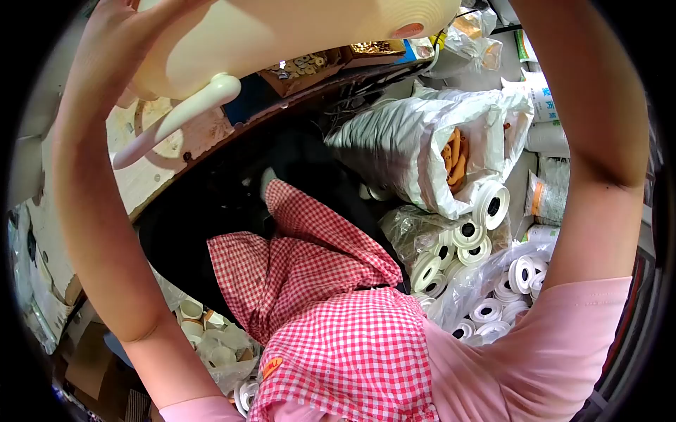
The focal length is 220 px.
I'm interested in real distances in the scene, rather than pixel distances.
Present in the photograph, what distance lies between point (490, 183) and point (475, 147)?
0.467 ft

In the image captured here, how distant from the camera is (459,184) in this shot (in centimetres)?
74.0

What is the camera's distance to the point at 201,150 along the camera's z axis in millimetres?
268

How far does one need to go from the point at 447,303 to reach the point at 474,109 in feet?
2.291

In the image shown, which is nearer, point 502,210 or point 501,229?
point 502,210

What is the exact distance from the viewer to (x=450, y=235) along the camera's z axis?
775mm

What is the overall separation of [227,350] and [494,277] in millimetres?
1254

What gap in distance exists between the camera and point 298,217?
0.425m

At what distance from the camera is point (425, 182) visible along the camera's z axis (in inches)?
21.79

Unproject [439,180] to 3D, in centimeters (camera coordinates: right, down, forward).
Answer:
(26.4, -10.2, 51.5)

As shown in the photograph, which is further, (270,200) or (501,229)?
(501,229)

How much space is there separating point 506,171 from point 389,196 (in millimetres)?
603

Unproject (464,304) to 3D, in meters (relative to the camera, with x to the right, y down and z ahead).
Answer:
(0.543, 0.366, 0.769)

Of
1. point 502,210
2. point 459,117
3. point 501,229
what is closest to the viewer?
point 459,117

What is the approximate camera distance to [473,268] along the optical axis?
2.657 feet

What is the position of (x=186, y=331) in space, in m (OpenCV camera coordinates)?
(-0.681, 0.506, 0.698)

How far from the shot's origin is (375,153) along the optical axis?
0.703m

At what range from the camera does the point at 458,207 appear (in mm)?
591

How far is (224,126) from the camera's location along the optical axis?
0.885 feet

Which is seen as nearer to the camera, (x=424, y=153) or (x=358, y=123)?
(x=424, y=153)

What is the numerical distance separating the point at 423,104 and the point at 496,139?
0.853 ft

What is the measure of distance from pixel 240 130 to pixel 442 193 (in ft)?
1.682

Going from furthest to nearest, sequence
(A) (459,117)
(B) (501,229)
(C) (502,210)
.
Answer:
(B) (501,229), (C) (502,210), (A) (459,117)
